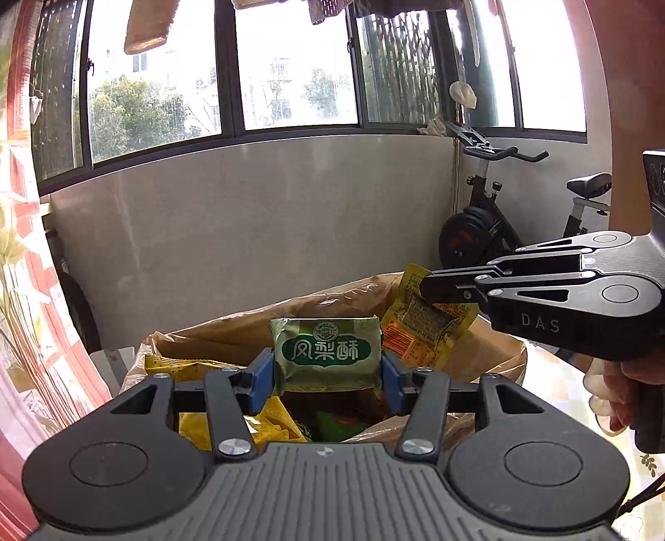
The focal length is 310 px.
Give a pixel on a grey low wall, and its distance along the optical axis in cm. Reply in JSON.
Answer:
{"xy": [249, 233], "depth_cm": 137.4}

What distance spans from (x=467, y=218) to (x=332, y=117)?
3.005 feet

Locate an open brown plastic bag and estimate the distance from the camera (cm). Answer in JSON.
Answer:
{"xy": [233, 333], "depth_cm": 31.3}

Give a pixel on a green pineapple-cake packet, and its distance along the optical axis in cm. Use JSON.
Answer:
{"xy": [326, 352], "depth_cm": 14.3}

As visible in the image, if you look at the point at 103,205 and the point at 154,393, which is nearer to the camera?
the point at 154,393

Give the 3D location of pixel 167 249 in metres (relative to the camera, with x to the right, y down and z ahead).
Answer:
(-0.683, -0.141, 1.218)

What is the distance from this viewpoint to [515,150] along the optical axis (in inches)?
40.24

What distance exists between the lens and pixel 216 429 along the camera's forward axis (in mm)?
66

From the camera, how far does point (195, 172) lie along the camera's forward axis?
1181 millimetres

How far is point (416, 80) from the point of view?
5.492ft

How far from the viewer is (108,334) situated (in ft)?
3.839

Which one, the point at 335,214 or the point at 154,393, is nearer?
the point at 154,393

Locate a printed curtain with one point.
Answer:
[25, 291]

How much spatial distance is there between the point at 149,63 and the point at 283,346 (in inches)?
62.65

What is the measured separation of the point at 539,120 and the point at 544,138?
0.463ft

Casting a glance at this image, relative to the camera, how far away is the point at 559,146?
111.7cm

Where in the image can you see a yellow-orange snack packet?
(420, 329)

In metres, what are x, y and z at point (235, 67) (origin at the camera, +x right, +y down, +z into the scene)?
(-0.436, -1.048, 1.208)

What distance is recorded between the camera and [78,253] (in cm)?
102.5

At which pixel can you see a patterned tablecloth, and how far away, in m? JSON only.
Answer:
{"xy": [561, 387], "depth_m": 0.401}

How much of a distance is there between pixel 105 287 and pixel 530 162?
2176mm

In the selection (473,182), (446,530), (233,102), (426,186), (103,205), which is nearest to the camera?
(446,530)

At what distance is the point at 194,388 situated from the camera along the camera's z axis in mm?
99
